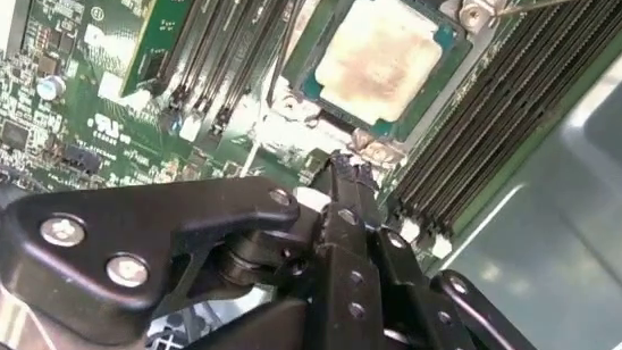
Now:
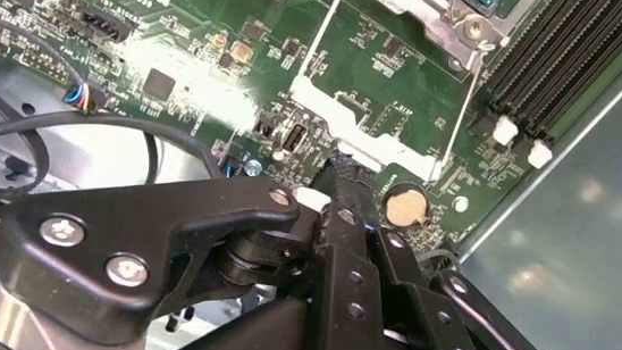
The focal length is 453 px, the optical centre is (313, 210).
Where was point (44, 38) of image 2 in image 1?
[35, 169]
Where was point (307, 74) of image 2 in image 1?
hidden
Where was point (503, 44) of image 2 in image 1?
[403, 163]
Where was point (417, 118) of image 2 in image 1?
hidden
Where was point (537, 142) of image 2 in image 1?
[439, 237]
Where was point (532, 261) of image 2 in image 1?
hidden
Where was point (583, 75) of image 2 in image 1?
[476, 181]
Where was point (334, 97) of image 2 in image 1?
hidden
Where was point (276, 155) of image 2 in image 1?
hidden
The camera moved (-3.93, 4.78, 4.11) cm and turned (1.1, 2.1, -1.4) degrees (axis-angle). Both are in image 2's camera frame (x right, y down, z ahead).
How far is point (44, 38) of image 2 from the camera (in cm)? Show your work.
Same point in image 1: (35, 169)
Lens distortion: small
With the camera's turn undone = (35, 169) rotated by (-1.1, -2.1, 1.4) degrees = (13, 170)
Disparity in y = 170 - 38 = 132 px
Pixels from centre = 170 - 210 = -40 px
Depth = (focal length * move down - pixels from centre * move ahead) / disparity = (453 * 4.78 - (-40) * 4.11) / 132 = (2165.34 - (-164.4)) / 132 = 2329.74 / 132 = 17.6 cm
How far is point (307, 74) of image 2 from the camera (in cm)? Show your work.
Same point in image 1: hidden, so can't triangulate
Depth ~ 18.6 cm
